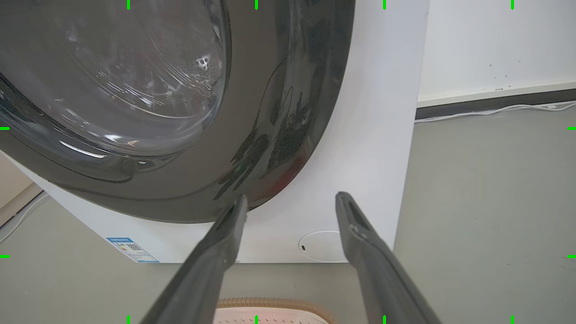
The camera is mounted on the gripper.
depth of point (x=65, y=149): 27.2 cm
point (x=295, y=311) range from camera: 27.8 cm
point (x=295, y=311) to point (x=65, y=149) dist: 36.2 cm
